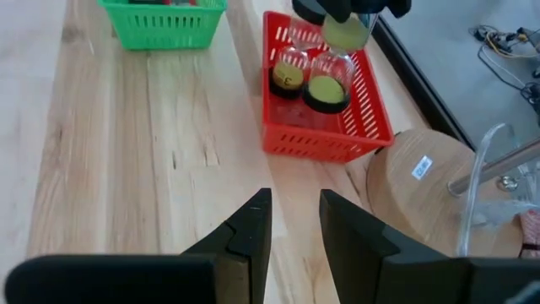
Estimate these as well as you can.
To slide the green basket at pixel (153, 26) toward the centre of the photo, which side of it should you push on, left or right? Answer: left
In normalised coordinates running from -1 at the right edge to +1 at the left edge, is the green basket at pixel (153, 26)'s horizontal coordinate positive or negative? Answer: positive
